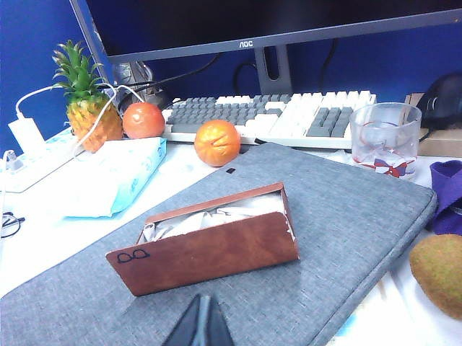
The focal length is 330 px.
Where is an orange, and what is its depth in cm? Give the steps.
Position in the image: (217, 141)
Edge pixels: (198, 155), (236, 129)
Apparent size = sqrt((236 - 198)^2 + (155 - 129)^2) = 46 px
Real size ≈ 7.5 cm
Distance from the camera = focal length * real size / apparent size = 330 * 7.5 / 46 = 53.8 cm
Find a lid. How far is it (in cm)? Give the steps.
Position in the image: (206, 254)
Edge pixels: (118, 273), (291, 234)
Apparent size = sqrt((291 - 118)^2 + (273 - 234)^2) = 177 px
Real size ≈ 15.9 cm
Distance from the camera = focal length * real size / apparent size = 330 * 15.9 / 177 = 29.6 cm
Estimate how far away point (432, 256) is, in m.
0.26
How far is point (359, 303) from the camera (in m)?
0.27
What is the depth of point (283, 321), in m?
0.26
